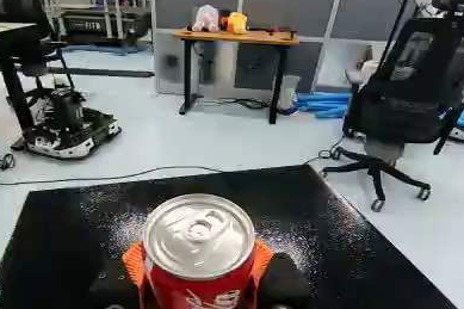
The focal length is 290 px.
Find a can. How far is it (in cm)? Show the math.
Location: (197, 234)
Endpoints: (149, 282), (248, 282)
Apparent size = 248 - 149 = 99 px
Actual size ≈ 4.7 cm
Depth = focal length * actual size / apparent size = 290 * 4.7 / 99 = 13.8 cm
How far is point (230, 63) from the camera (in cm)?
289.9
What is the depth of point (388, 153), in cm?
180.1
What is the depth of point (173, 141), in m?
2.328
